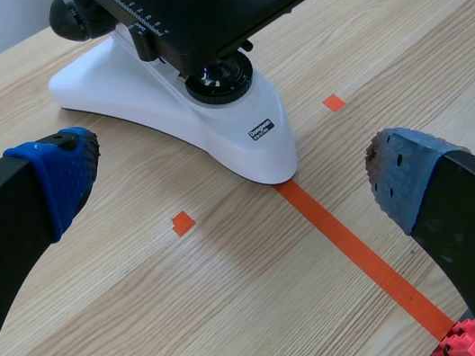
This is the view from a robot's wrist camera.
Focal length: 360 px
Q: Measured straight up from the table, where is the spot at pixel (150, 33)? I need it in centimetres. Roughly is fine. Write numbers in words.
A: eighteen centimetres
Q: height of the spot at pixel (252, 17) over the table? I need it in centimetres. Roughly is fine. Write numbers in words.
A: eighteen centimetres
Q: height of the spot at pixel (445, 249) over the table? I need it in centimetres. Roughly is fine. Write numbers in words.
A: twenty-three centimetres
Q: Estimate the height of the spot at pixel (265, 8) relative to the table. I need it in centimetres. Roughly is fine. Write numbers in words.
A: eighteen centimetres
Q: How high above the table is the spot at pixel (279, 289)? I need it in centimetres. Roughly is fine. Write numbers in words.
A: zero centimetres
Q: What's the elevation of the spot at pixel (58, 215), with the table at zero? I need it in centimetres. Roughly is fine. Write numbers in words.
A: twenty-three centimetres
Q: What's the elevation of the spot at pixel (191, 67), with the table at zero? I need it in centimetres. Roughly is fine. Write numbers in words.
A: seventeen centimetres
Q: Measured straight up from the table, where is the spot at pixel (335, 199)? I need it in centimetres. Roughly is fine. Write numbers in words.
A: zero centimetres
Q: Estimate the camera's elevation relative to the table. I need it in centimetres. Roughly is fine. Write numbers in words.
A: thirty-two centimetres
